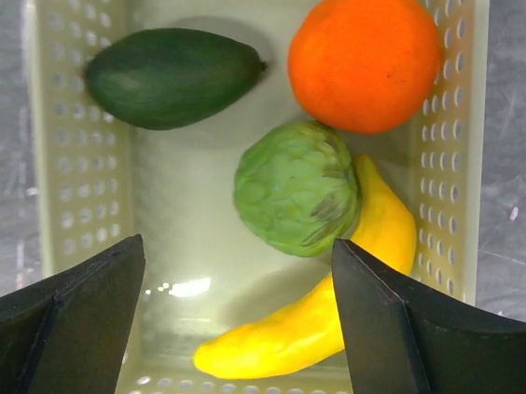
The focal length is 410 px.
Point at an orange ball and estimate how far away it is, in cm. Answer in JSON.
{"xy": [366, 57], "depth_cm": 18.1}
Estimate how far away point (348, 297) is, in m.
0.123
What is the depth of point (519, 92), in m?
0.240
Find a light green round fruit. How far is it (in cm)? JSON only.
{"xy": [296, 186], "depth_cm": 19.4}
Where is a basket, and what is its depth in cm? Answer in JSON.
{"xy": [74, 160], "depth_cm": 22.3}
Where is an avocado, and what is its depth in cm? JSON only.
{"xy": [173, 75], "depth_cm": 21.4}
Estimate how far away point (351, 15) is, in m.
0.184
